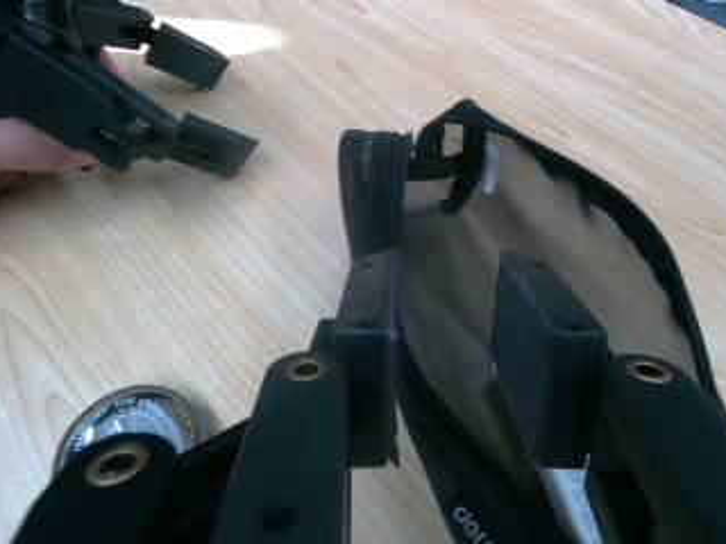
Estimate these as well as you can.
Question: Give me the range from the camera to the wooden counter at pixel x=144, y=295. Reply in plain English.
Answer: In camera coordinates, the wooden counter at pixel x=144, y=295 has a depth of 22.6 cm.

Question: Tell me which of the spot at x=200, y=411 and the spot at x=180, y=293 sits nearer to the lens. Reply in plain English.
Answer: For the spot at x=200, y=411 versus the spot at x=180, y=293, closer to the camera is the spot at x=200, y=411.

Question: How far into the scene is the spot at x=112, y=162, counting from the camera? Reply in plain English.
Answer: The spot at x=112, y=162 lies at roughly 20.5 cm from the camera.

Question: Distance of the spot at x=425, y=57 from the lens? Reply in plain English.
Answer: The depth of the spot at x=425, y=57 is 32.5 cm.

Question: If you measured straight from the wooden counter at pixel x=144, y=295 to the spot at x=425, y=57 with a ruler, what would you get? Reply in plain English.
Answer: Measured point to point, the wooden counter at pixel x=144, y=295 and the spot at x=425, y=57 are 22.9 cm apart.

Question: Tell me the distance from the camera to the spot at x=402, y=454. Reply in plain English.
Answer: The photo places the spot at x=402, y=454 at a depth of 18.5 cm.

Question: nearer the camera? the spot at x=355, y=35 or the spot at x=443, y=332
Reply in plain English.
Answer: In the comparison between the spot at x=355, y=35 and the spot at x=443, y=332, the closer to the camera is the spot at x=443, y=332.

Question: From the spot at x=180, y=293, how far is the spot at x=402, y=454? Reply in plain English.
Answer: From the spot at x=180, y=293 to the spot at x=402, y=454 it is 12.0 cm.

